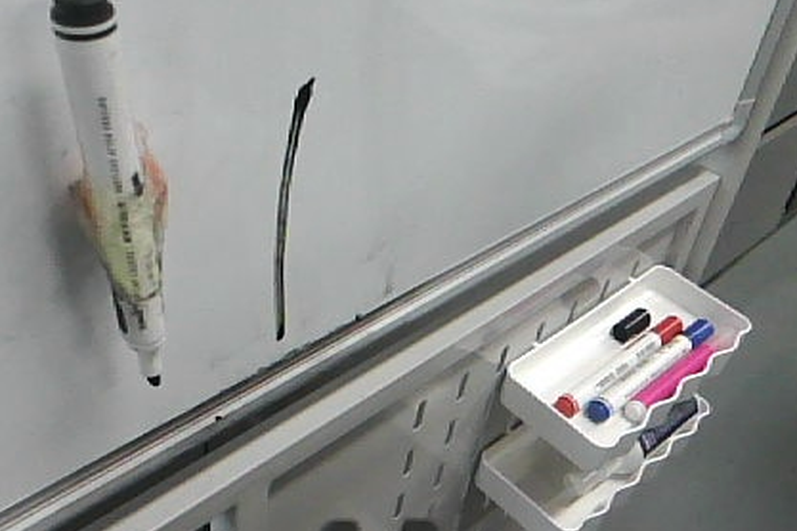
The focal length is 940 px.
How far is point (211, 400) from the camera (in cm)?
38.0
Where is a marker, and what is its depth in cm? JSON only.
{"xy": [125, 220], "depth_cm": 26.3}
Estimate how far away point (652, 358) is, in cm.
66.0
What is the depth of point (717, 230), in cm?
73.3
